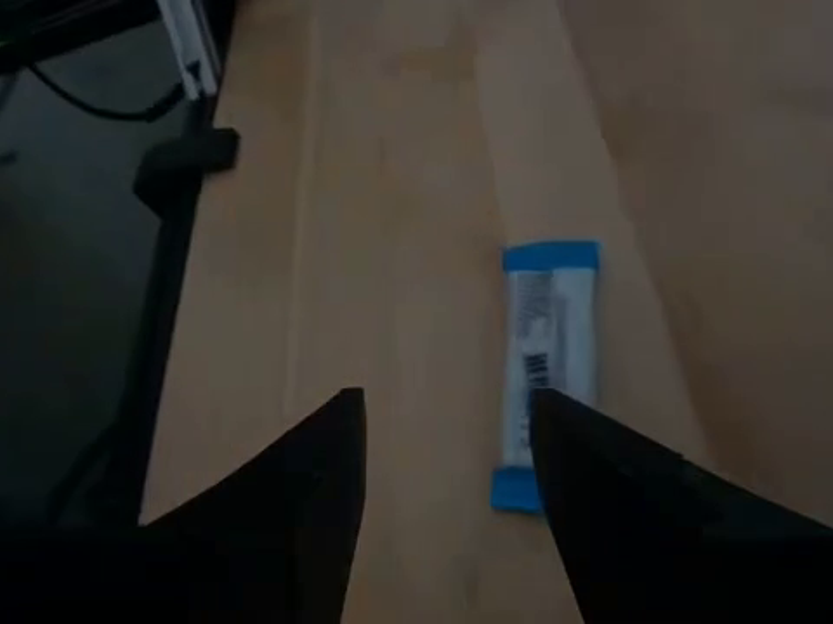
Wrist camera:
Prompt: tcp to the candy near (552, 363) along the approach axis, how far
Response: 6.4 centimeters

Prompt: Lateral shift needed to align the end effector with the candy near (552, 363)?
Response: 3.7 centimeters to the right

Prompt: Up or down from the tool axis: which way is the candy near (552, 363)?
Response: down

